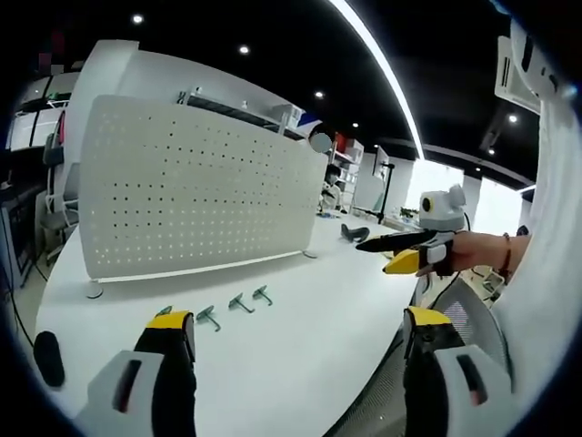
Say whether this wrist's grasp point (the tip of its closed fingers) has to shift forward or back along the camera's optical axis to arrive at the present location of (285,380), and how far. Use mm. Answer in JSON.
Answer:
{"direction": "forward", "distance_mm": 78}

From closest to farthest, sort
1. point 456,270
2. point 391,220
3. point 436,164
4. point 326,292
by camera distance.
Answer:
point 456,270, point 326,292, point 391,220, point 436,164

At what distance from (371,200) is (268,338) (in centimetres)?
533.7

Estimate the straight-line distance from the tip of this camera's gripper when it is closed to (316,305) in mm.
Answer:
318

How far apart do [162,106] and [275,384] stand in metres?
0.497

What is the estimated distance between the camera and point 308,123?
3.860 metres

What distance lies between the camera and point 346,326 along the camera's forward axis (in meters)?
0.345

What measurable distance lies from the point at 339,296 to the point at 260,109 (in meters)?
3.377

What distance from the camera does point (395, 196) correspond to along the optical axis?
5032mm

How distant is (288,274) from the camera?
20.81 inches

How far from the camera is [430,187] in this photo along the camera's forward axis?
4.486m

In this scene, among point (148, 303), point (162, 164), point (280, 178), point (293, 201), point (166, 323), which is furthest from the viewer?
point (293, 201)

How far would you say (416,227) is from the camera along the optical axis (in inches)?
116.14

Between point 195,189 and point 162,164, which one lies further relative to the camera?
point 195,189

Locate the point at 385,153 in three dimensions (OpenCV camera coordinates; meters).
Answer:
(1.116, -0.867, 2.102)

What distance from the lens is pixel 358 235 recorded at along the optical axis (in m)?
1.045

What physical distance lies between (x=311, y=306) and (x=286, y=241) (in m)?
0.277

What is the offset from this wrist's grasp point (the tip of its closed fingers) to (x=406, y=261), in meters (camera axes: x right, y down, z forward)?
(0.136, -0.004, 0.076)

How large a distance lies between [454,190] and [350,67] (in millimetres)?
3108

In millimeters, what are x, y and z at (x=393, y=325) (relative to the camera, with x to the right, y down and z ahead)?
(225, 236, 356)

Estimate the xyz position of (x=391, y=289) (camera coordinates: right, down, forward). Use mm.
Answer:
(306, 213, 534)

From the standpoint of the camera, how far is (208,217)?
408mm

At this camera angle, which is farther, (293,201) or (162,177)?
(293,201)

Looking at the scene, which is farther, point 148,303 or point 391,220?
point 391,220

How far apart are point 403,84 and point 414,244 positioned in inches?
128.27

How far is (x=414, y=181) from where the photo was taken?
4.745m

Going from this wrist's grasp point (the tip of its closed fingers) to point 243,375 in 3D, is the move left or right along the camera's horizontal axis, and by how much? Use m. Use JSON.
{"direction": "left", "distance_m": 0.069}
